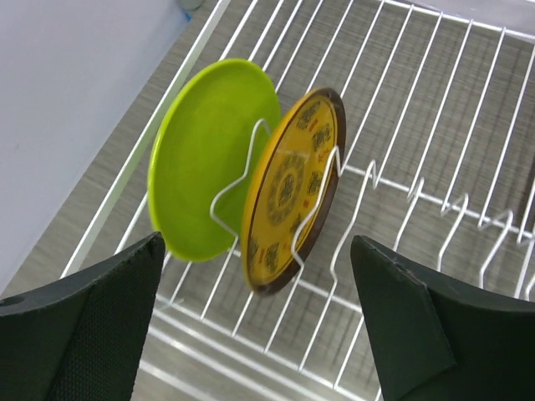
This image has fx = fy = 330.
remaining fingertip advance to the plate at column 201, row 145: 8.4 cm
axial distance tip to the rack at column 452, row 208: 9.9 cm
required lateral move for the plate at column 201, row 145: Left
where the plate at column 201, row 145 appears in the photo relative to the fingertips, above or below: Above
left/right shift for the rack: Right 16.8 cm
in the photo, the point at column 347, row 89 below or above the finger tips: Above
